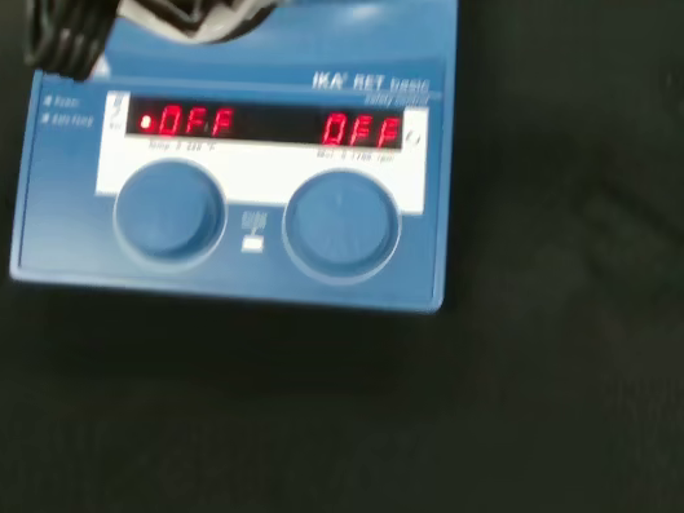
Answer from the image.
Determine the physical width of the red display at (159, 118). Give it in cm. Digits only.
1.4
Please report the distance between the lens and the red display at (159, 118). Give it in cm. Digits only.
30.3
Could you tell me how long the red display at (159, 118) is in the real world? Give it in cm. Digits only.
10.1
